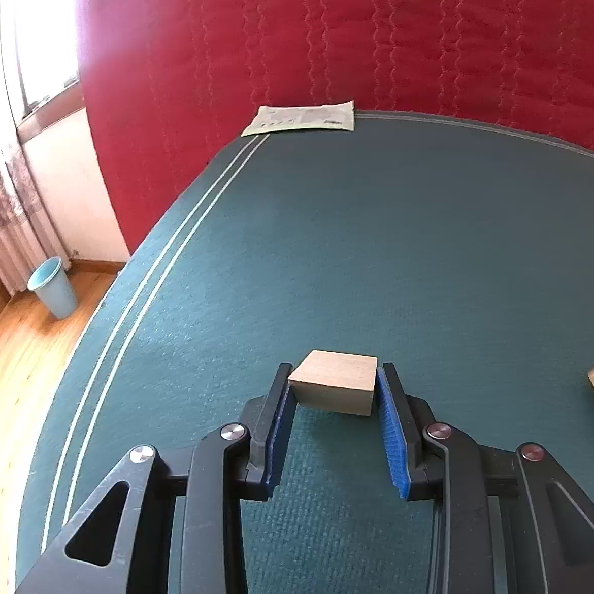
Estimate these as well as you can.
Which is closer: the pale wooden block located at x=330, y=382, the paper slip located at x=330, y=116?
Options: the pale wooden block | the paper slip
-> the pale wooden block
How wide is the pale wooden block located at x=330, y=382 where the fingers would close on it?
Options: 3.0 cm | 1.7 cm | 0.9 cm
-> 3.0 cm
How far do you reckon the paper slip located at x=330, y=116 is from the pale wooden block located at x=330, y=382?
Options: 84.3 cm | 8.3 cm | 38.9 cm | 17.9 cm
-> 38.9 cm
